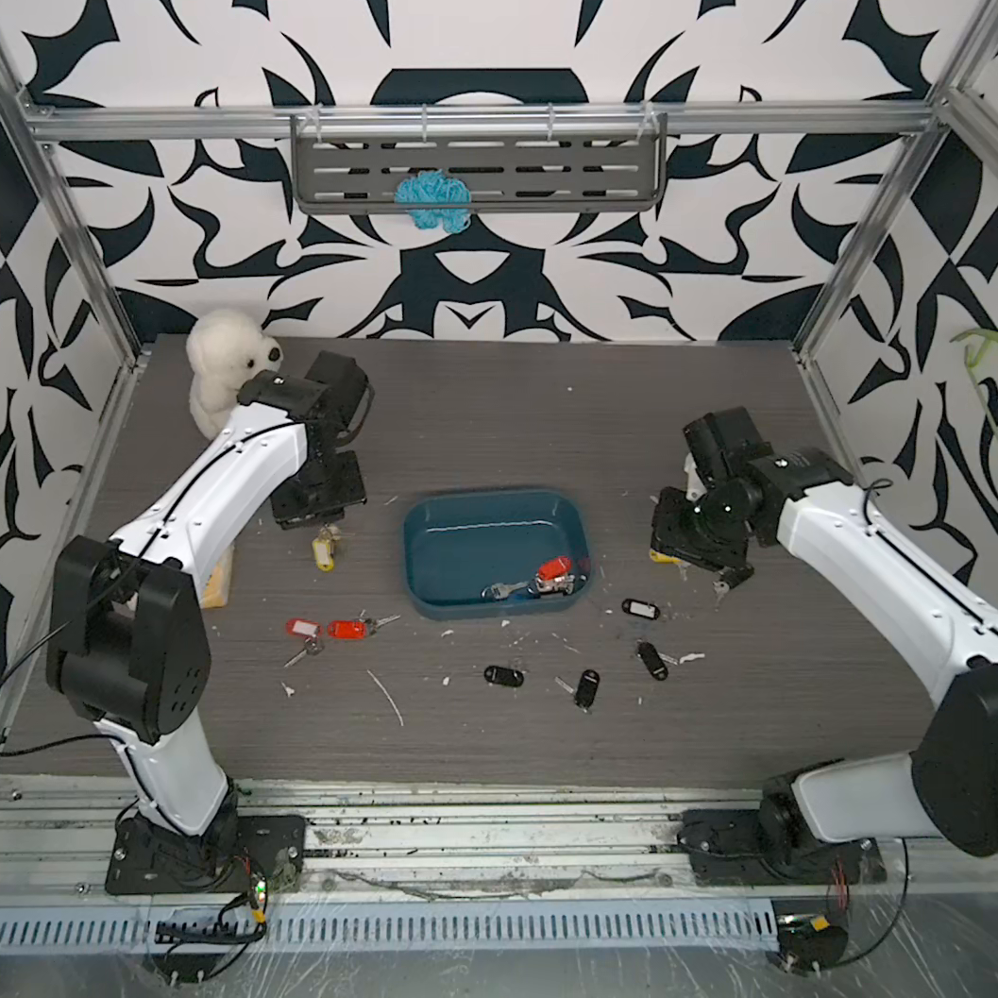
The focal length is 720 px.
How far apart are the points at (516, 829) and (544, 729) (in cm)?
11.1
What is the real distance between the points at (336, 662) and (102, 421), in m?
0.60
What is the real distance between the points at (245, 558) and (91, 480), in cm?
32.9
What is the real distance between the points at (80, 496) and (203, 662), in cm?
69.5
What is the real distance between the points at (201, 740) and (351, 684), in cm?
29.1
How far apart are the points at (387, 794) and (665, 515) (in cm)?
44.5
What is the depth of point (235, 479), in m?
0.54
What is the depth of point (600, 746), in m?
0.83
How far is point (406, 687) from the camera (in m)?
0.87
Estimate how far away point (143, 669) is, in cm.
46.3
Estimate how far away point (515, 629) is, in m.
0.91
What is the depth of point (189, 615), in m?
0.47
